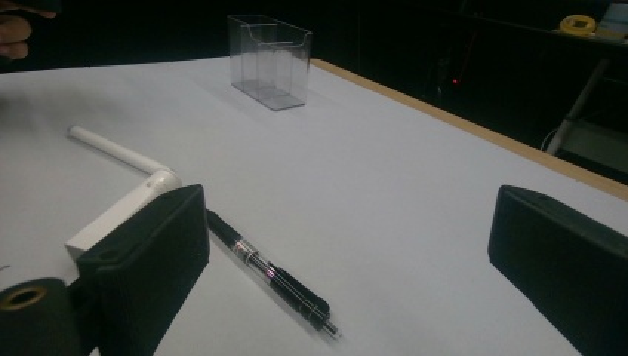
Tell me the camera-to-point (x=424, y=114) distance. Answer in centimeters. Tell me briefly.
Around 50.2 cm.
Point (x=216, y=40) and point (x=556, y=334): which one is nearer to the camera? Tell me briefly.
Should be point (x=556, y=334).
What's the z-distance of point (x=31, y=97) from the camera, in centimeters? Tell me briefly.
Somewhere near 40.4 cm.
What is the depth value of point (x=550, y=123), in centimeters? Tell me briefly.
Depth: 152.2 cm.
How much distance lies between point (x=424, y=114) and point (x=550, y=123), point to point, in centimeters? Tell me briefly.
That's roughly 140.6 cm.
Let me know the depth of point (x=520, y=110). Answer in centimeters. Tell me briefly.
It's about 165.2 cm away.
